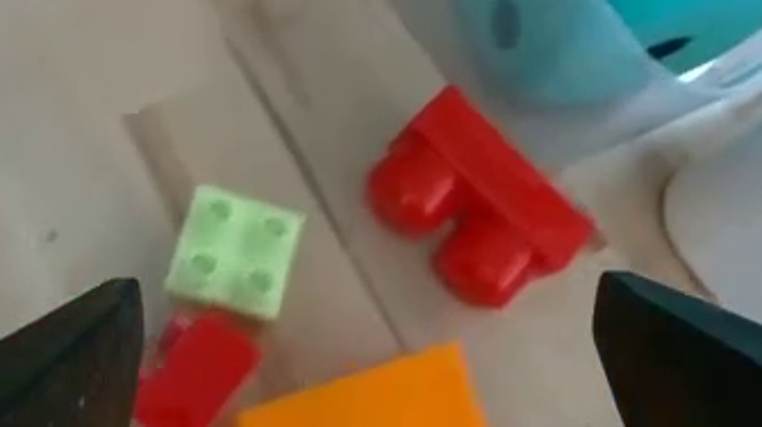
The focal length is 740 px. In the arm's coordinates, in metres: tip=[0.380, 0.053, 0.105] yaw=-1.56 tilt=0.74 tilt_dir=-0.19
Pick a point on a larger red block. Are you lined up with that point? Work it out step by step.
Larger red block: pixel (478, 201)
Going straight down, the gripper lands at: (301, 381)
Offset right in the picture ≈ 0.054 m
Offset up in the picture ≈ 0.055 m
Picture right, in the arm's axes = (cos(yaw), sin(yaw)) = (cos(-1.56), sin(-1.56)) = (0.011, -1.000)
Picture up, in the arm's axes = (-sin(yaw), cos(yaw)) = (1.000, 0.011)
Move = offset right × picture right + offset up × picture up = 0.054 × (0.011, -1.000) + 0.055 × (1.000, 0.011) = (0.056, -0.053) m
New position = tip + move = (0.380, 0.053) + (0.056, -0.053) = (0.436, 0.000) m
Distance to move = √(0.056² + (-0.053)²) = 0.077 m
Lined up (within 0.02 m)? 0.077 ≥ 0.02, so no
